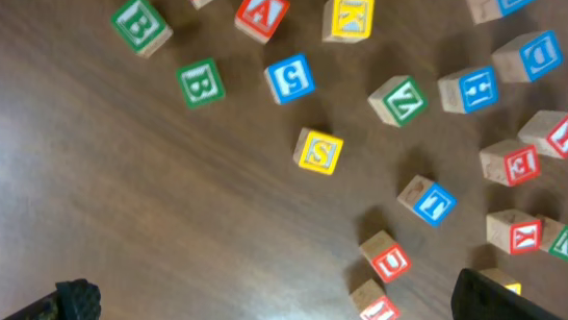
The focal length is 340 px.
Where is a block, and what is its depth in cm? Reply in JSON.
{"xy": [138, 24], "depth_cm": 24.4}
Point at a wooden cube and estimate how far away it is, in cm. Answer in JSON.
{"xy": [513, 227], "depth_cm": 30.9}
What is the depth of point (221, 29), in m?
0.276
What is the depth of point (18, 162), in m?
0.290
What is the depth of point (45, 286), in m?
0.320
